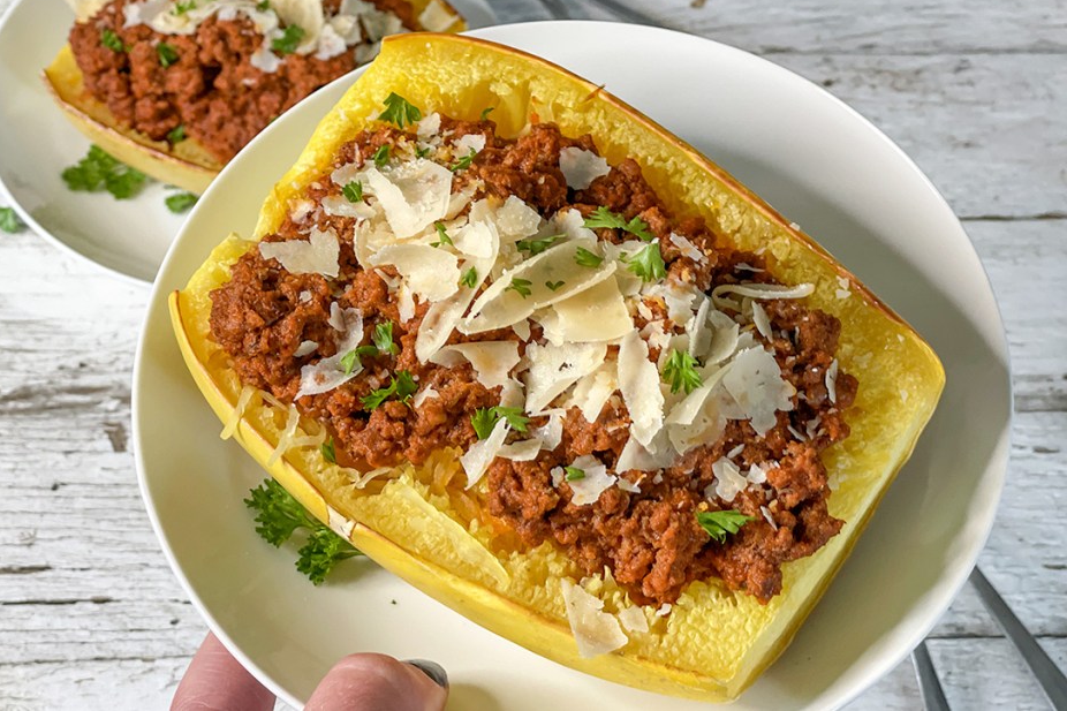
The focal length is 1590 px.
How far does the spot at pixel column 621, row 160 lie from the point of view of this shot? Reply in plain English.

I'd estimate 450 millimeters.

Estimate the distance that separates the roasted spaghetti squash boat seen at column 560, row 371 and the parsley garnish seen at column 290, row 521. Reply in plain English.

It comes to 96 millimeters.

Which is further into the scene, the parsley garnish seen at column 290, row 521 or the spot at pixel column 244, row 97? Reply in plain English.

Probably the spot at pixel column 244, row 97.

Tell me which of the spot at pixel column 178, row 60 and the roasted spaghetti squash boat seen at column 560, row 371 sits nearer to the lens. Reply in plain English.

I'd say the roasted spaghetti squash boat seen at column 560, row 371.

